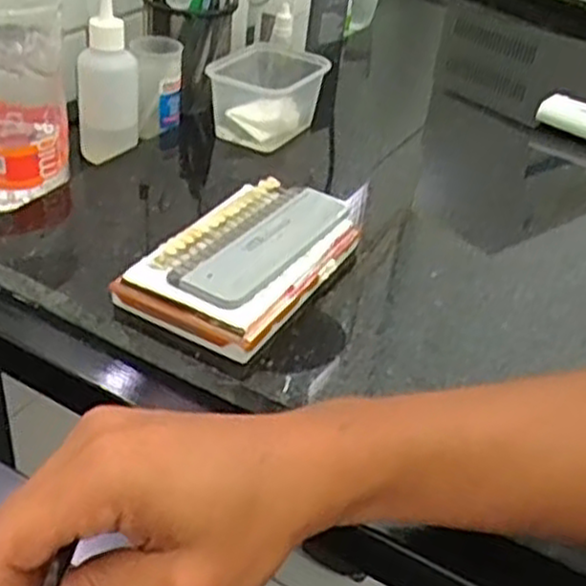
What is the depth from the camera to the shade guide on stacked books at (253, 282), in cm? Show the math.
Edges: (203, 348), (365, 188)
Real size parallel to the image plane ≈ 14.6 cm
Size in pixels = √((365 - 203)² + (348 - 188)²) = 228 px
Focal length ≈ 760 px
Depth = focal length × real size / size in pixels = 760 × 14.6 / 228 = 48.7 cm
